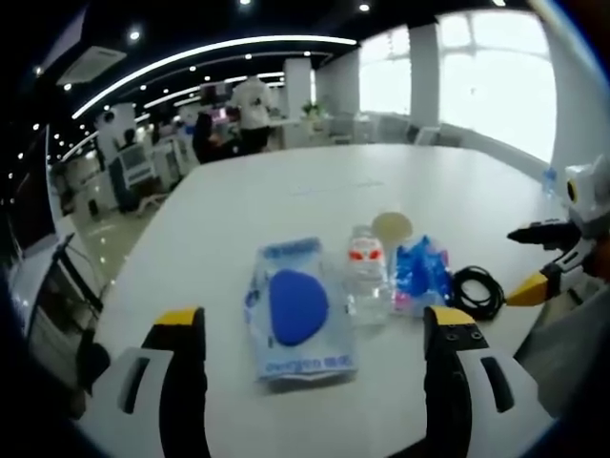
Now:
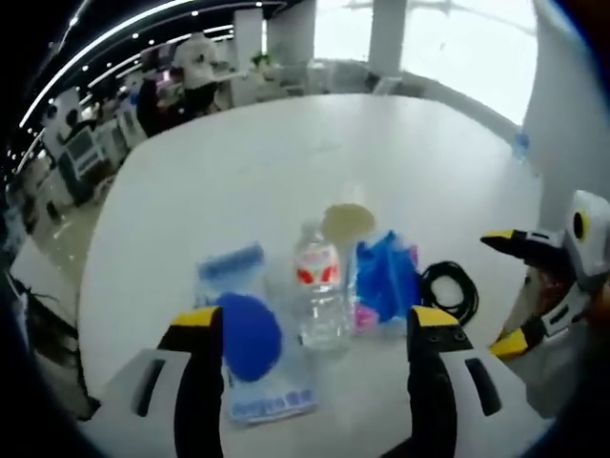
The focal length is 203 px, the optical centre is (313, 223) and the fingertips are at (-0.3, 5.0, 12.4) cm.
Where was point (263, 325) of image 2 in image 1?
[313, 298]
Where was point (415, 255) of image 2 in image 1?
[445, 258]
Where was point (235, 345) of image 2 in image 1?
[284, 311]
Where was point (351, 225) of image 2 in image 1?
[394, 230]
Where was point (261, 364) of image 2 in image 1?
[305, 329]
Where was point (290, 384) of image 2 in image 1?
[329, 347]
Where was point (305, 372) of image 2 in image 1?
[346, 339]
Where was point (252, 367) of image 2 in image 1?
[296, 332]
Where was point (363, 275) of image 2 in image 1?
[402, 270]
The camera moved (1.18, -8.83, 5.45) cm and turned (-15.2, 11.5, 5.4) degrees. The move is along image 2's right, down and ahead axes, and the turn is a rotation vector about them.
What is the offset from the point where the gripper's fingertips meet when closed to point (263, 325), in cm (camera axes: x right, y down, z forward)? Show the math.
In image 1: (313, 298)
Lens distortion: too large to triangulate
Estimated depth: about 20.5 cm
Right of the camera: about -5.6 cm
Down from the camera: about 11.6 cm
Offset = (right, down, depth) - fingertips = (-5.6, 11.6, 20.5) - (-0.3, 5.0, 12.4) = (-5.3, 6.6, 8.1) cm
If I closed now, would that point be between the fingertips? no
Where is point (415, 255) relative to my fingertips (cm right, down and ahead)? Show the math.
In image 1: (445, 258)
Lens distortion: noticeable, but triangulation still works here
Corrected for the turn = (445, 258) rotated by (15.2, -11.5, -5.4) degrees = (393, 193)
Shift in y = 193 - 255 = -62 px
Pixels from centre = 193 - 223 = -30 px
Depth = (focal length * move down - pixels from centre * move ahead) / shift = (203 * (-8.83) - (-30) * 5.45) / (-62) = (-1792.49 - (-163.5)) / (-62) = -1628.99 / (-62) = 26.3 cm
Right of the camera: about 14.6 cm
Down from the camera: about 4.5 cm
Offset = (right, down, depth) - fingertips = (14.6, 4.5, 26.3) - (-0.3, 5.0, 12.4) = (14.9, -0.5, 13.9) cm
If I closed now, would that point be between the fingertips? no
